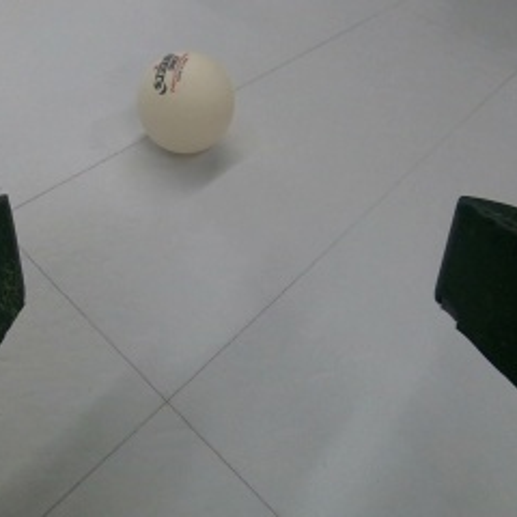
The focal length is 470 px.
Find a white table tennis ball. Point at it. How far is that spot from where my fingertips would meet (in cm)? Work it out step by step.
Where the fingertips would meet: at (220, 237), depth ≈ 10.8 cm
White table tennis ball: at (186, 100), depth ≈ 17.5 cm
Forward = object depth - fingertip depth = 17.5 - 10.8 = 6.7 cm
Right of the fingertips ≈ -1.0 cm
Down from the fingertips ≈ -5.4 cm
Straight-line distance = √(forward² + right² + down²) = √(6.7² + (-1.0)² + (-5.4)²) = 8.7 cm
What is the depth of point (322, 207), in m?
0.191
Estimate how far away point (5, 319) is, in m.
0.090
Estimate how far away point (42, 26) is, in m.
0.253
